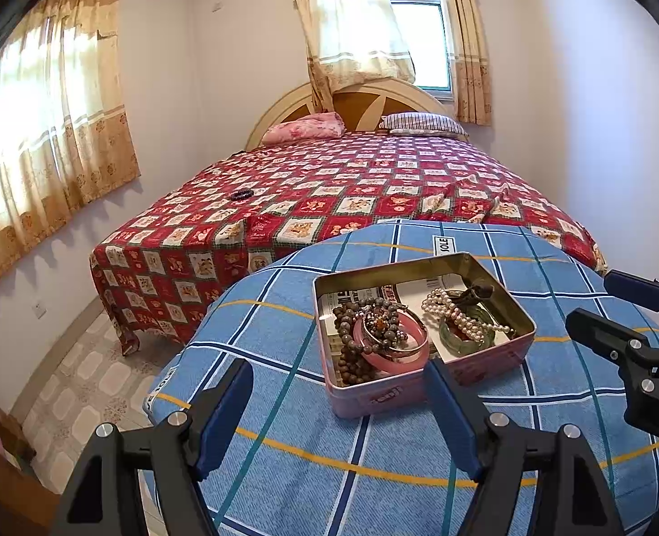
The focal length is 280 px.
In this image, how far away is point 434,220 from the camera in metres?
0.51

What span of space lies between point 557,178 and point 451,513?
241.3 centimetres

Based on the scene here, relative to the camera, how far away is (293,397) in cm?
22.7

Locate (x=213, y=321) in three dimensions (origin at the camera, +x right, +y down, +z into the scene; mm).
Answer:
(-147, 65, 326)

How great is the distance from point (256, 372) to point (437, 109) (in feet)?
7.64

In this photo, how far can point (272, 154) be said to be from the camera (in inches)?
61.46

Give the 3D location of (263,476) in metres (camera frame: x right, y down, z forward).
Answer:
(-0.050, 0.153, 0.159)

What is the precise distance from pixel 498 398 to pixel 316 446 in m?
0.17

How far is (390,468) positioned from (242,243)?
1.832 feet

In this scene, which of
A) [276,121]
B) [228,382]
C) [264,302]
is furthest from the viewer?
[276,121]

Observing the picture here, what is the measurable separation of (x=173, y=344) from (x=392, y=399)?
124.1cm

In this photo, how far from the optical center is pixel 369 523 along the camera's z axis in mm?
127

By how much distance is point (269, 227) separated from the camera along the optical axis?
58.7 cm

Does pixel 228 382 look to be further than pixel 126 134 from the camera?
No

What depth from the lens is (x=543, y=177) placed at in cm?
178.7

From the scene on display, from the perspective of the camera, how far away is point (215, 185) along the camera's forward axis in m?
1.07

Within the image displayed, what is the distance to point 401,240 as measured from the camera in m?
0.42

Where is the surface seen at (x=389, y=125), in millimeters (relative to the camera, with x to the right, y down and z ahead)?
(430, -1056, 1826)

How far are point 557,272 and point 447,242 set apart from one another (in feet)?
0.61

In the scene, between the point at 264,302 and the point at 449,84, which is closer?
the point at 264,302

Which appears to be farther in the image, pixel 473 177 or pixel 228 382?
pixel 473 177

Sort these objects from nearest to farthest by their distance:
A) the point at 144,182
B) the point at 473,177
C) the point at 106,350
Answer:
the point at 473,177 → the point at 106,350 → the point at 144,182

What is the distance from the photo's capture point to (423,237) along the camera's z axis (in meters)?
0.43
